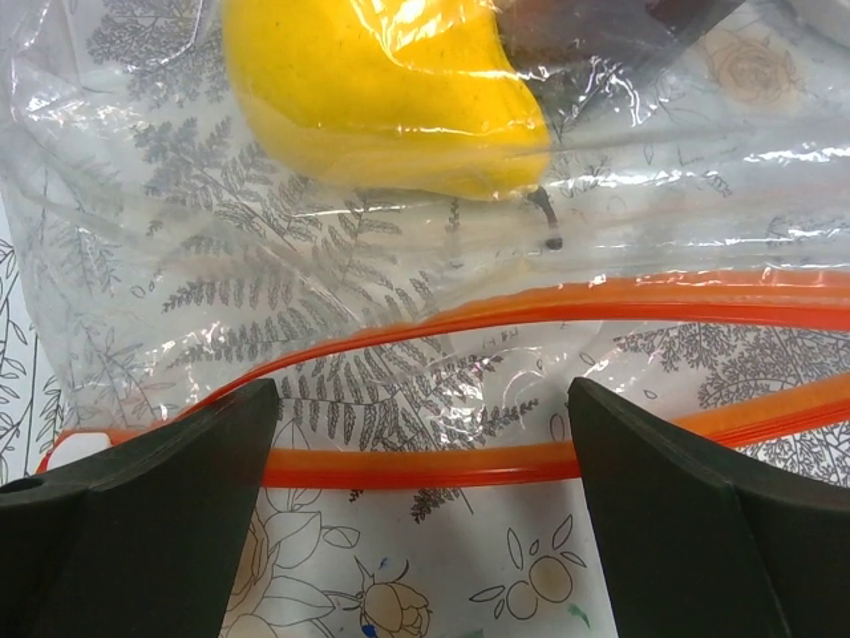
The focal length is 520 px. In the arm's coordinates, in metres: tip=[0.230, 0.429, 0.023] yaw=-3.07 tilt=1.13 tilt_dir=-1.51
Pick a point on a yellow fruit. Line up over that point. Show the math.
Yellow fruit: pixel (367, 93)
Going straight down, the gripper lands at: (420, 394)
Gap right in the picture ~ -0.013 m
Gap up in the picture ~ 0.059 m
Picture right, in the arm's axes = (cos(yaw), sin(yaw)) = (cos(-3.07), sin(-3.07)) = (-0.997, -0.072)
Picture up, in the arm's axes = (-sin(yaw), cos(yaw)) = (0.072, -0.997)
Move = gap right * picture right + gap up * picture up = -0.013 * (-0.997, -0.072) + 0.059 * (0.072, -0.997) = (0.017, -0.058) m
Goal = tip + move = (0.230, 0.429) + (0.017, -0.058) = (0.247, 0.371) m
Distance to move = sqrt(0.017**2 + (-0.058)**2) = 0.060 m
Lined up to begin with (within 0.02 m)? 0.060 >= 0.02, so no
